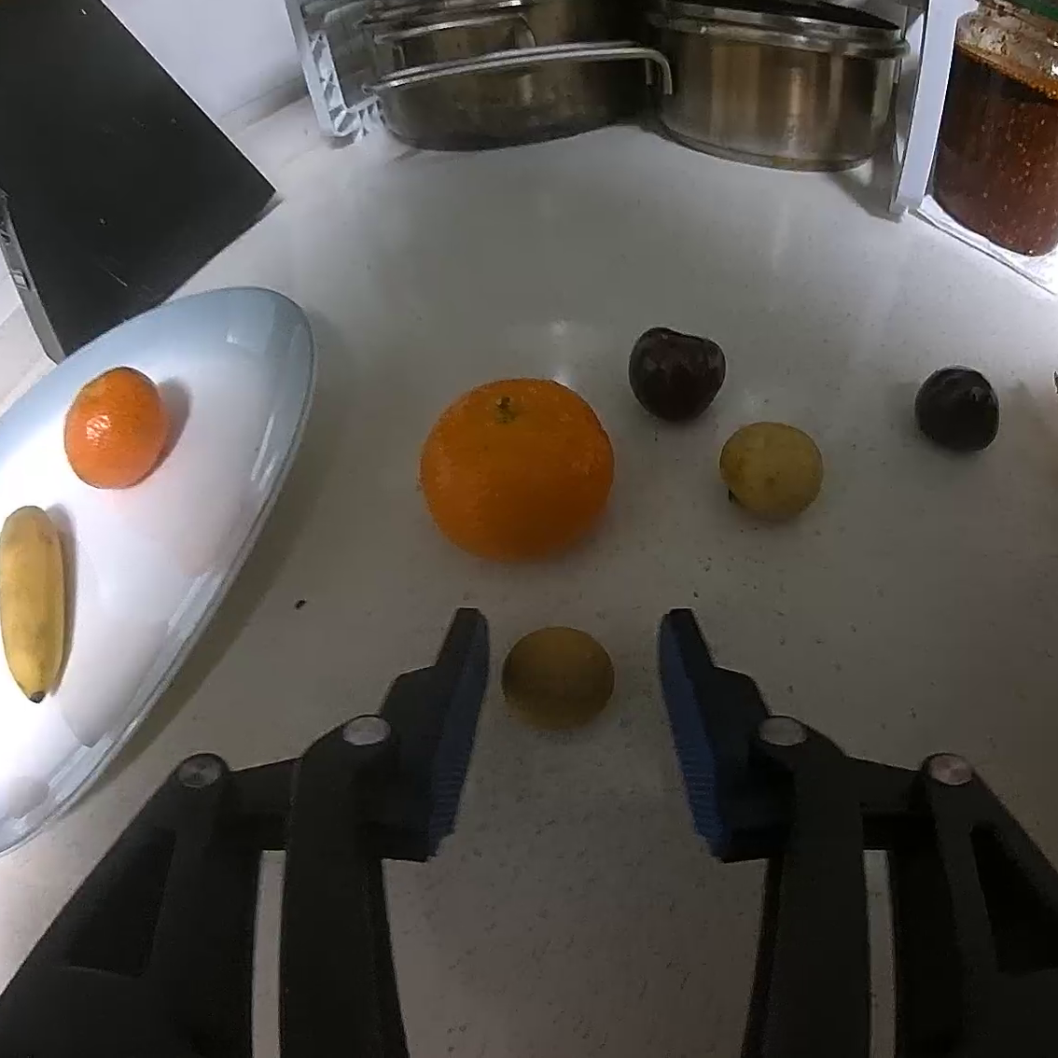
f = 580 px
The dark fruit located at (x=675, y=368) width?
0.027 meters
